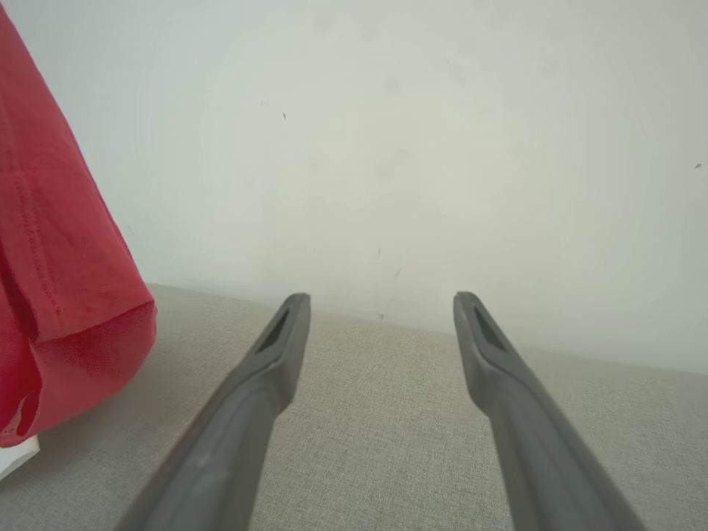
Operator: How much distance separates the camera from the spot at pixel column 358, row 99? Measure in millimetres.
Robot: The depth is 512mm.
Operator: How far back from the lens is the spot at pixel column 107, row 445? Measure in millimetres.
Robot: It's 297mm away.
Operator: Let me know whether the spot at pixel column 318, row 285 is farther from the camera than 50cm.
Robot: yep
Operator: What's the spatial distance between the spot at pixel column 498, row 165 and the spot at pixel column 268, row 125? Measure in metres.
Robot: It comes to 0.355m.
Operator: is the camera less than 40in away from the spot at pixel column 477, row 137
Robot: yep
